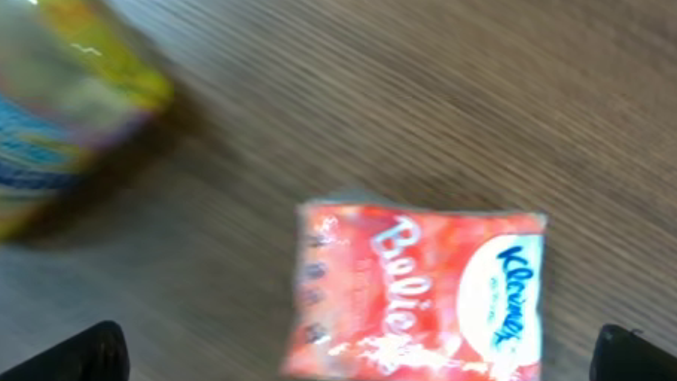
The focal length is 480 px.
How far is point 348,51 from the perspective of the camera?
6.77 inches

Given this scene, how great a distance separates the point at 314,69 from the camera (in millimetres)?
172

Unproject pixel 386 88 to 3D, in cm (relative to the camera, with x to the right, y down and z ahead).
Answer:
(1.7, -3.6, 17.0)

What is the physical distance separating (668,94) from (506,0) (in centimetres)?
6.7

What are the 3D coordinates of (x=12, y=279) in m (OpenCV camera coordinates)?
(-0.112, 0.030, 0.172)

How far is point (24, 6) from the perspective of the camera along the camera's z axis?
12.0 cm

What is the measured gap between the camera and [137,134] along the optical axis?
0.17 m

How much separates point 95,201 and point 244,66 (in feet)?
0.23

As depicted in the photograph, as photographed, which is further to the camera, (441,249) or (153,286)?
(153,286)

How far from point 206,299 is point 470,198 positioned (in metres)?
0.10

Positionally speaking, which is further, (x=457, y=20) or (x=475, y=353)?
(x=457, y=20)

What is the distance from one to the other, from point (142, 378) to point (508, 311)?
0.12m

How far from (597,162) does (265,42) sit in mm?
126

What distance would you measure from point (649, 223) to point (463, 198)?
65 mm

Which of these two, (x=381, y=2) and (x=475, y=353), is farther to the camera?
(x=381, y=2)

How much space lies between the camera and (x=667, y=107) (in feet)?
0.54

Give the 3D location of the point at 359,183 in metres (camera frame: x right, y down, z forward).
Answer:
(0.008, -0.003, 0.168)

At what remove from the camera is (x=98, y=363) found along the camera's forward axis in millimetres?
89

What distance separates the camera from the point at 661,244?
16.2 cm

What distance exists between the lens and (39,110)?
0.418ft

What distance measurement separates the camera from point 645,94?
165 mm
